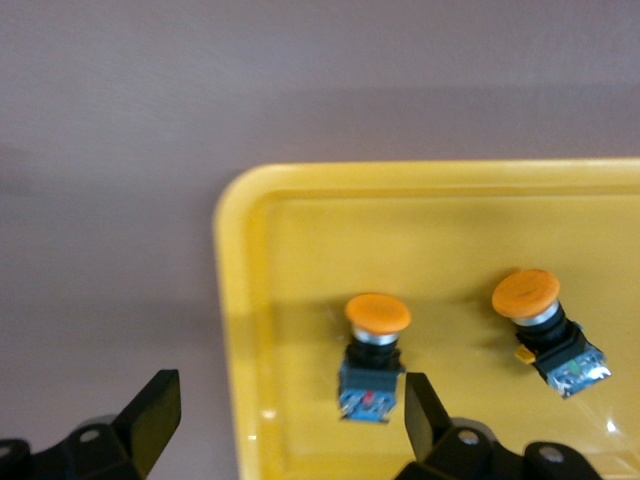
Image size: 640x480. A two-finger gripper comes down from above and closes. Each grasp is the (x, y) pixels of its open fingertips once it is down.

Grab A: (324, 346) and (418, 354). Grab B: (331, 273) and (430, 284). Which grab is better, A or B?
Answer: A

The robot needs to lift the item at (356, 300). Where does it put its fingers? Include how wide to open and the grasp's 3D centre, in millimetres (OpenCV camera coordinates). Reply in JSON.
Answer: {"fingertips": [[328, 344], [414, 353]], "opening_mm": 61, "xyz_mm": [34, 74, 267]}

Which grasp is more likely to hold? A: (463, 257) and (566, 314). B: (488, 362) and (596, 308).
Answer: B

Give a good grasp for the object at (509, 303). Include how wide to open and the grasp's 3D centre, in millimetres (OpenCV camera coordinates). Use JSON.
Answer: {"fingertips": [[491, 347], [575, 301]], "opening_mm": 63, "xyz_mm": [142, 56, 260]}

